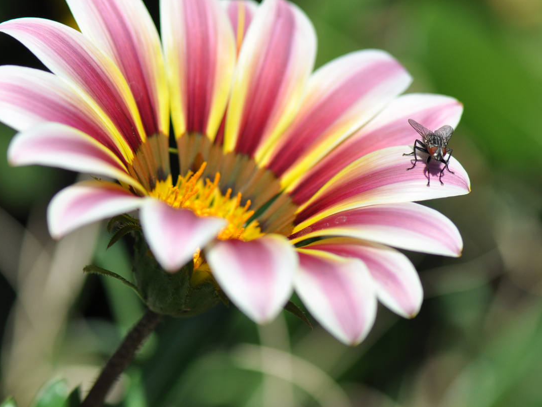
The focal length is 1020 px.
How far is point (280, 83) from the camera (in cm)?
15.0
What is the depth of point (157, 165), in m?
0.155
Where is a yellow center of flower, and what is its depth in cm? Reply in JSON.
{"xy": [210, 204], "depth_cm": 16.2}
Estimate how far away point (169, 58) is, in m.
0.146
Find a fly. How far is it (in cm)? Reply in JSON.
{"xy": [431, 147], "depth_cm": 13.6}
